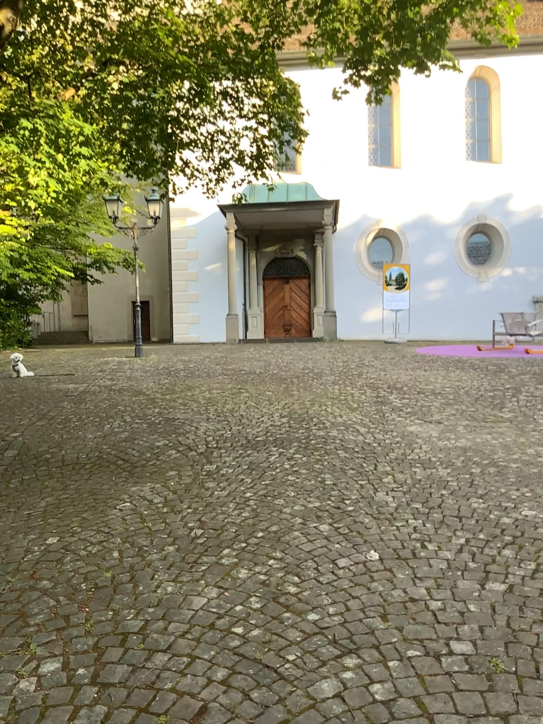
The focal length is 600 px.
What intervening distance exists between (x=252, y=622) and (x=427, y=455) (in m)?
2.50

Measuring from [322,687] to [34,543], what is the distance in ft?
6.79

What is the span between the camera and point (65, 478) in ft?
15.7

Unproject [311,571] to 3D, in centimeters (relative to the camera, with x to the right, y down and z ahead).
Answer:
(18, 98, 272)

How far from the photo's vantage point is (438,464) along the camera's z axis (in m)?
4.25

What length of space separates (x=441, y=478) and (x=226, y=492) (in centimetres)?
142

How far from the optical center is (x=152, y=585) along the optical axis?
2.69m

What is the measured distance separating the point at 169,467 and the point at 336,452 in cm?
134

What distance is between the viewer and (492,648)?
2084 mm

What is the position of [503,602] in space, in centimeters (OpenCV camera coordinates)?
(92, 98, 237)

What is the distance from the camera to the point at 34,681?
2.07 meters

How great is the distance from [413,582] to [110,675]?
50.2 inches

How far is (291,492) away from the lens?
389 cm

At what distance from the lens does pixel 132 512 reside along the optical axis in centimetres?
373

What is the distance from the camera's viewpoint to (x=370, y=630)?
2.22 m

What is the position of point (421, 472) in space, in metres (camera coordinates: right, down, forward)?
(1.03, 0.81, 4.09)

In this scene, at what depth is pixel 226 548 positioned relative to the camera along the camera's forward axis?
3035 millimetres
